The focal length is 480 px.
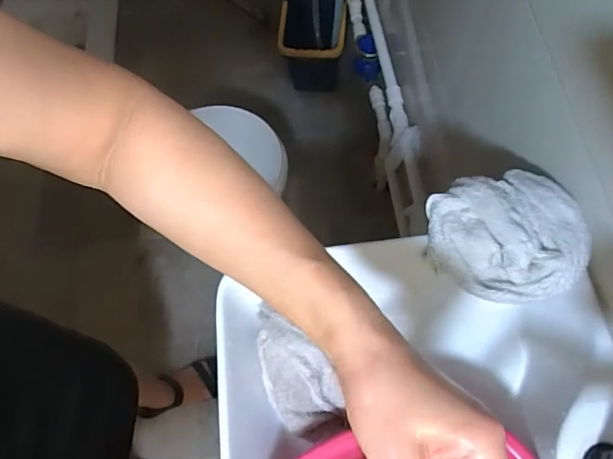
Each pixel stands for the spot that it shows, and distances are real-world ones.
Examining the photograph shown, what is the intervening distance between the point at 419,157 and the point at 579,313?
1.932 feet

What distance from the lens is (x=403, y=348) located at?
276 millimetres

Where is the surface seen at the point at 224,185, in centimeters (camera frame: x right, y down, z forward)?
(-5.1, -2.8, 30.6)

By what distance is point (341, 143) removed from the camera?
1.514m

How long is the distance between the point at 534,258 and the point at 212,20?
5.077ft

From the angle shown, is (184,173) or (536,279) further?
(536,279)

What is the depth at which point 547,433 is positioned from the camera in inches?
16.95

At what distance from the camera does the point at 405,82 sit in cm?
125.1

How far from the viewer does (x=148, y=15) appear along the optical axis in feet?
5.507

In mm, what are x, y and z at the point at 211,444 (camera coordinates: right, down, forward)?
(-227, 517, 1187)

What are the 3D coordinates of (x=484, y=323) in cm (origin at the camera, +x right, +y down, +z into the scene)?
(21.0, 11.2, 55.9)

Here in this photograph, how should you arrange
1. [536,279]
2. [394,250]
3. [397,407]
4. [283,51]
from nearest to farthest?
[397,407], [536,279], [394,250], [283,51]

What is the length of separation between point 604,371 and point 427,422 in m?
0.274

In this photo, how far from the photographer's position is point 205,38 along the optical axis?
1688mm

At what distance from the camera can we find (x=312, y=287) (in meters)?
0.280

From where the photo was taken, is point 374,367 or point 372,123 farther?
point 372,123

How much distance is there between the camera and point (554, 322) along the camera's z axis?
0.497 meters

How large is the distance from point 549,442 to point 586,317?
129 mm

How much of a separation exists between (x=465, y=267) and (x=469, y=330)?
5.22 inches

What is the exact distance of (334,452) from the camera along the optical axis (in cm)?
42.6

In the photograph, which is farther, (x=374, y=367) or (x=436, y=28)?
(x=436, y=28)

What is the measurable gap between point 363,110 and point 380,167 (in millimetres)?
258

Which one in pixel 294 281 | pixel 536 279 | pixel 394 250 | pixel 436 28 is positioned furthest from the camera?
pixel 436 28
